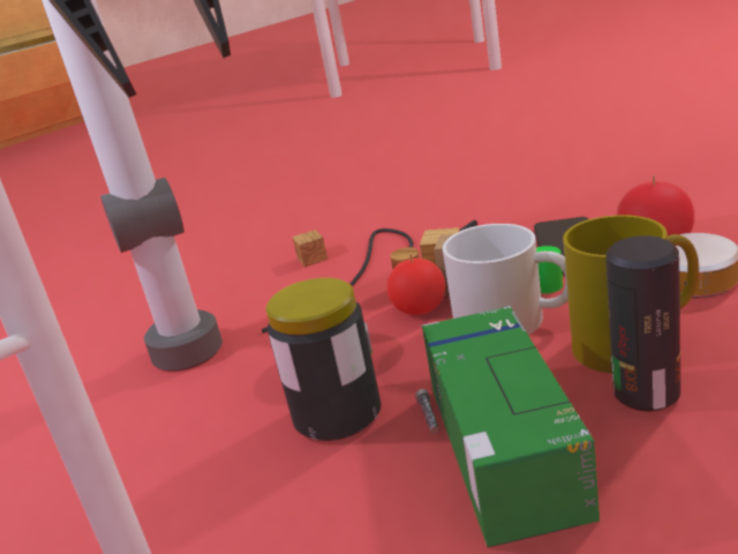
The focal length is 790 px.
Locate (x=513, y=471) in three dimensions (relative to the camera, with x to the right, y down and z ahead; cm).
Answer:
(9.3, 12.5, 50.6)

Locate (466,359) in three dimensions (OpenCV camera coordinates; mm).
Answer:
(76, 64, 616)

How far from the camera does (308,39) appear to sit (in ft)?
9.074

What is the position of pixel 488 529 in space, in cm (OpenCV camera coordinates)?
(8.0, 16.8, 52.4)

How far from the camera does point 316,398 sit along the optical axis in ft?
2.120

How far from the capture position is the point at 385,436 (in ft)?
2.172

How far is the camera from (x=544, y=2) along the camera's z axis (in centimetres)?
259.0

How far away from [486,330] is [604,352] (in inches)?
4.41

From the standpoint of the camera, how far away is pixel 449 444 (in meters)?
0.637

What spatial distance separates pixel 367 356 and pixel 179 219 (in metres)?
0.250

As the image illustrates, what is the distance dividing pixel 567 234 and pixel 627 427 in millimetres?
173

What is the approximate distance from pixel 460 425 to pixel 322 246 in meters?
0.499

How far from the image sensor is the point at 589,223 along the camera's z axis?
2.308 ft

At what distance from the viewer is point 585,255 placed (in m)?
0.645

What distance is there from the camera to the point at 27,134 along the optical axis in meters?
2.045

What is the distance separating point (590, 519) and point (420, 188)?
0.730 m

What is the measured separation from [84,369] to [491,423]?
512 millimetres

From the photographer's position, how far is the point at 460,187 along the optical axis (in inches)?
45.95
